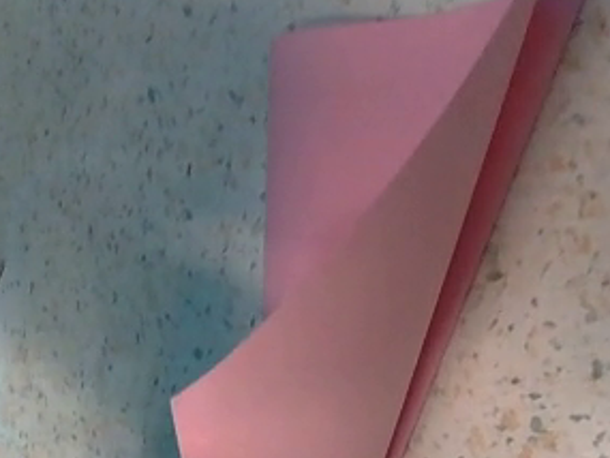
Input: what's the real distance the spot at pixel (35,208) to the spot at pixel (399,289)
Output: 18.9cm
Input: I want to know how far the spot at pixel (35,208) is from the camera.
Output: 30.0cm
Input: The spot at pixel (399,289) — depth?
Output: 14.6cm
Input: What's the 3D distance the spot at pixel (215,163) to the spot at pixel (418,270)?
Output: 8.7cm
